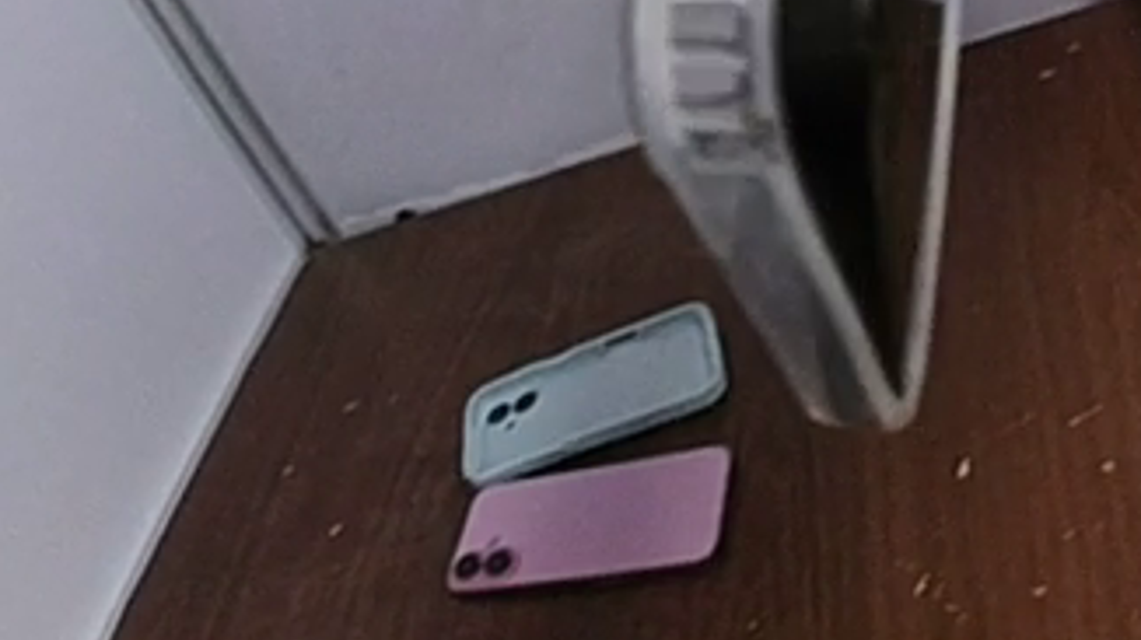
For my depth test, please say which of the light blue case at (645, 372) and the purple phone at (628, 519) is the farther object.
The light blue case
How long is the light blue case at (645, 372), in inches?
6.1 in
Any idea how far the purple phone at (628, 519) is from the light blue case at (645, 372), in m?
0.103 m
